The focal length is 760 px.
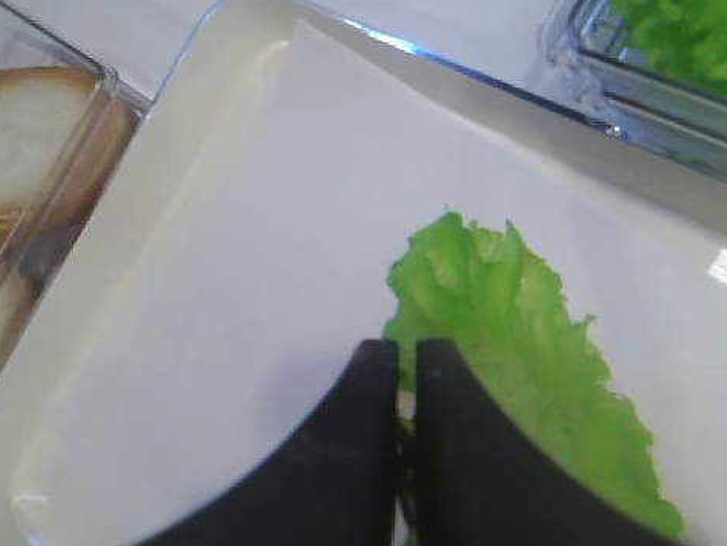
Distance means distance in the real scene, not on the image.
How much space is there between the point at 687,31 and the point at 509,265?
0.071 meters

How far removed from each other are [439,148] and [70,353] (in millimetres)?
181

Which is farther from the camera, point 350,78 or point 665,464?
point 350,78

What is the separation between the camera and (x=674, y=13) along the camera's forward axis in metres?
0.167

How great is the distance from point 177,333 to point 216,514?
247 mm

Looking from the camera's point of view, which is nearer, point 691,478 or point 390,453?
point 390,453

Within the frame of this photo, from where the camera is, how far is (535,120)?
0.237 meters

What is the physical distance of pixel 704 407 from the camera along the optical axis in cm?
20.5

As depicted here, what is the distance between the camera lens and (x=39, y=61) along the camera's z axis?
0.406 m

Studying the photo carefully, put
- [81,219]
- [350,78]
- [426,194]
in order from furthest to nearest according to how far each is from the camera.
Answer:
[81,219]
[350,78]
[426,194]

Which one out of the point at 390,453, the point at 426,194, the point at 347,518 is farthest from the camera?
the point at 426,194

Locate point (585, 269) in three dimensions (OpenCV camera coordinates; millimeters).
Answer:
(68, -1, 230)

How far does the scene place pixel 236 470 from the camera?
11.04 inches

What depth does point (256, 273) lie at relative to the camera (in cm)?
29.6

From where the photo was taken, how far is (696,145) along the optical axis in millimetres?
180

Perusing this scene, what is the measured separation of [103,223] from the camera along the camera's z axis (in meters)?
0.316

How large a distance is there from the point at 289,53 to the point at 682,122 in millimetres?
182

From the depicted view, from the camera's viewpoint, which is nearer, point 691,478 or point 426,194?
point 691,478

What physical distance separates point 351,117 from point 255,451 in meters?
0.127

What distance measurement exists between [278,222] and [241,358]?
0.175ft

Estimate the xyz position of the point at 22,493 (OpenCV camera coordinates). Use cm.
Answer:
(-14.2, 9.2, 33.4)

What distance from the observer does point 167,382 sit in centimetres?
30.6

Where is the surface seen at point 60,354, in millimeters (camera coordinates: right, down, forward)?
(-126, 34, 330)
